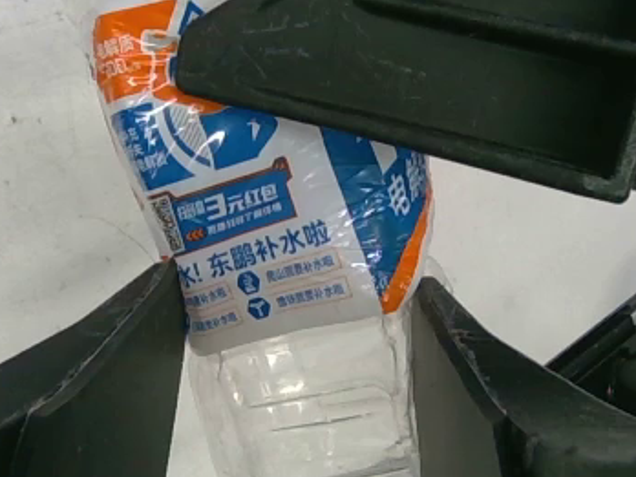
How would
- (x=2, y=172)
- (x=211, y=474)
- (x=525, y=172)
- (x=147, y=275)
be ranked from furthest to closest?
1. (x=211, y=474)
2. (x=2, y=172)
3. (x=147, y=275)
4. (x=525, y=172)

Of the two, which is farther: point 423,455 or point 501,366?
point 423,455

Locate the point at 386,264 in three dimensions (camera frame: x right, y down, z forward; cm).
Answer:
(1.3, 0.5, 13.3)

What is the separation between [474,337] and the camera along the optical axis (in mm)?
105

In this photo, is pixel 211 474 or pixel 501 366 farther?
pixel 211 474

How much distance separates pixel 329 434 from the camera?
0.146 meters

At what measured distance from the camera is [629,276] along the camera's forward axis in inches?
23.55

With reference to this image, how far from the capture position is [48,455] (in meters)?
0.076

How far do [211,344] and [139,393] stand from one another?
3.2 centimetres

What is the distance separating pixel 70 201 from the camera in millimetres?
346

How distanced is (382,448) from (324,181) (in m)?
0.056

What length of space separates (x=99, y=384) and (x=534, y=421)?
5.3 cm

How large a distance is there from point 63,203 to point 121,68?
0.763ft

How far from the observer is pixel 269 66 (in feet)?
0.410

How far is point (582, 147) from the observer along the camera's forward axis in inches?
4.62

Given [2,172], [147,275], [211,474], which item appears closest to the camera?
[147,275]

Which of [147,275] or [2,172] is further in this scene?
[2,172]

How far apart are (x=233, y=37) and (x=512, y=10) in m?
0.048

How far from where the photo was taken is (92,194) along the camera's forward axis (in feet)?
1.155

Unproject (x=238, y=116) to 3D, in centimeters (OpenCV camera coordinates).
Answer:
(-1.4, -2.2, 13.0)

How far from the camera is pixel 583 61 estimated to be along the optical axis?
4.54 inches

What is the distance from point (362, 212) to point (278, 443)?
0.051 m

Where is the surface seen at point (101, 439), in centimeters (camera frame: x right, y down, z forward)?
(-2.8, 2.6, 9.3)
